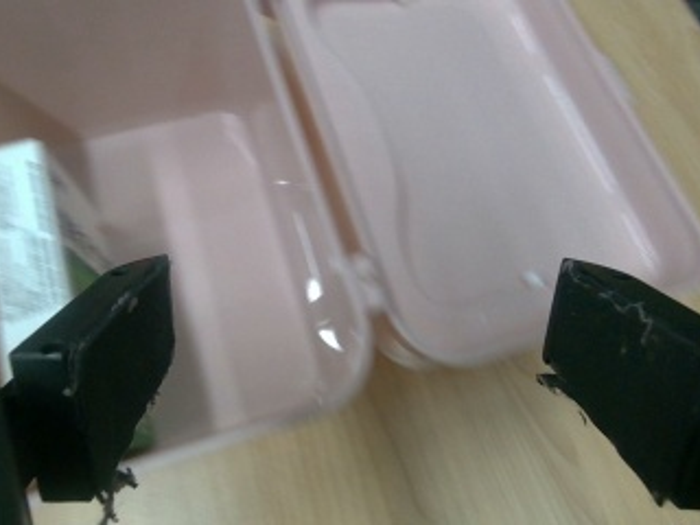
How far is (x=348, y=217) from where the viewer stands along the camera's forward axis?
288mm

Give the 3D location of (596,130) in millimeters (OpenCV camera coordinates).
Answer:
(176, -95, 355)

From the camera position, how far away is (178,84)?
0.295 m

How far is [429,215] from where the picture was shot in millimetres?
319

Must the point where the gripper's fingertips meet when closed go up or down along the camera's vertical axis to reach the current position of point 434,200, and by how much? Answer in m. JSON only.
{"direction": "up", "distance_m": 0.048}

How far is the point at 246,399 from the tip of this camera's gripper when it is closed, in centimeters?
18.1

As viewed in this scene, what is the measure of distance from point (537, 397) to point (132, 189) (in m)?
0.282

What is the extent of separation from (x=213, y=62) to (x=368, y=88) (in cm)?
11.3

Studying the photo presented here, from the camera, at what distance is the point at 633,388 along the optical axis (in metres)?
0.078

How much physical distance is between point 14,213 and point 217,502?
177 millimetres

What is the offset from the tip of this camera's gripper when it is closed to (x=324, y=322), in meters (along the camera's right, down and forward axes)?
(-0.015, 0.029, 0.171)

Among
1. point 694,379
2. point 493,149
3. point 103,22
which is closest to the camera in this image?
point 694,379

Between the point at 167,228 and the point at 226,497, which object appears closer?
the point at 226,497

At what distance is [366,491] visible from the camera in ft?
0.861

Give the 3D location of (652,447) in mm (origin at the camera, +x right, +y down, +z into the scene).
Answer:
(45, 28, 75)

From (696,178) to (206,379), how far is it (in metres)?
0.365

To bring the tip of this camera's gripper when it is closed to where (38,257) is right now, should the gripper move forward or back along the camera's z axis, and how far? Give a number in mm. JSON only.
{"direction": "forward", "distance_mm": 79}

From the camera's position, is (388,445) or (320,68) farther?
(320,68)

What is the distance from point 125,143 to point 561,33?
34.4 cm

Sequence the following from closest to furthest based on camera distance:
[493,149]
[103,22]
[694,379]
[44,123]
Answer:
[694,379] < [103,22] < [44,123] < [493,149]

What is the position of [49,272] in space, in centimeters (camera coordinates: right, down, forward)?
(-12.7, 0.4, 19.0)

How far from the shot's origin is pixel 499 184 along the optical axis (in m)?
0.334

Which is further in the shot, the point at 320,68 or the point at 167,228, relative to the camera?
the point at 320,68

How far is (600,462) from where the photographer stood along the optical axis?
0.284 metres

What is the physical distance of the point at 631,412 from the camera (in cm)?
7.8

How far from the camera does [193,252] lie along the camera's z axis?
28.9 cm

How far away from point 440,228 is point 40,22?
257 mm
